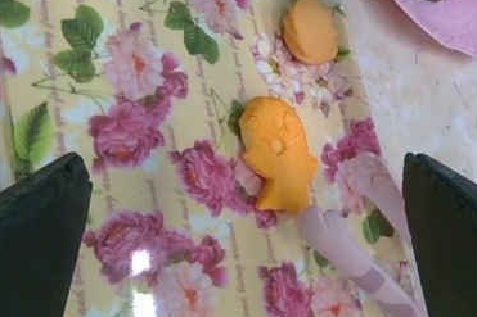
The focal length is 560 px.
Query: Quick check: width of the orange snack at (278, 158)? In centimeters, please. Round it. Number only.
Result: 3
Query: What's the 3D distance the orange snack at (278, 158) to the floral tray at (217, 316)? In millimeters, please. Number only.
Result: 78
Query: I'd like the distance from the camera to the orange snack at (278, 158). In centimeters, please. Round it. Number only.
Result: 27
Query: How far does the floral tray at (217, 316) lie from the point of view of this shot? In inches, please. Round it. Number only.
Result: 10
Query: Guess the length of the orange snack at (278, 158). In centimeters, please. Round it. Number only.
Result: 6
